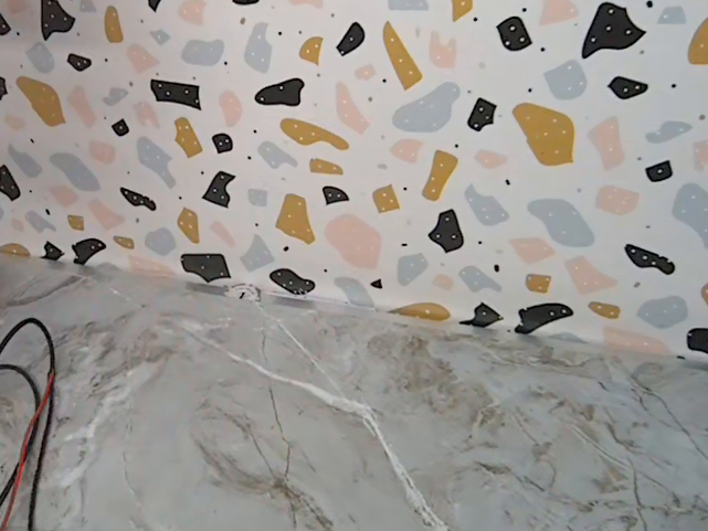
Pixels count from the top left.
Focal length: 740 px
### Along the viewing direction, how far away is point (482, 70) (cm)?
Roughly 63.3 centimetres from the viewpoint.

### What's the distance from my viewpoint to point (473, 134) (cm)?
66.5 centimetres or so.

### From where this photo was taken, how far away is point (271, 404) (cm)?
Roughly 66.3 centimetres.

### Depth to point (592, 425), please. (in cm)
The depth is 65.1 centimetres.

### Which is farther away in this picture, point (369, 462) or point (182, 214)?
Point (182, 214) is deeper.

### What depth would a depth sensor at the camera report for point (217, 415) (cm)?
I'd estimate 65.3 centimetres.

